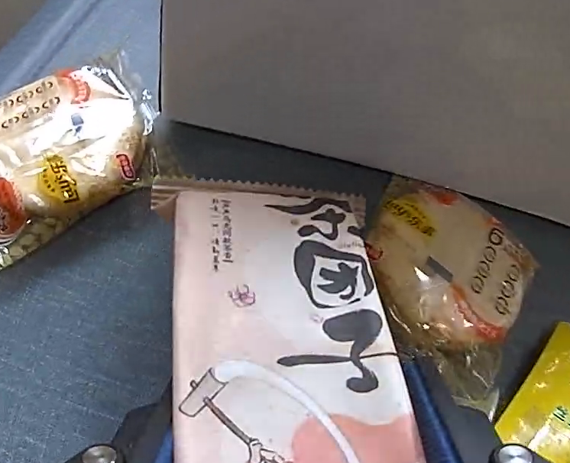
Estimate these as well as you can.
**Straight-line distance, the point at (534,363) to the point at (449,154)? Answer in inches. Format: JSON**
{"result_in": 4.1}

**how far past the point at (197,361) is the point at (147,10), depth-wise
Answer in inches. Format: JSON**
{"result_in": 5.9}

**Say the depth of the point at (240,275). Answer in inches. Format: JSON**
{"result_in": 4.9}

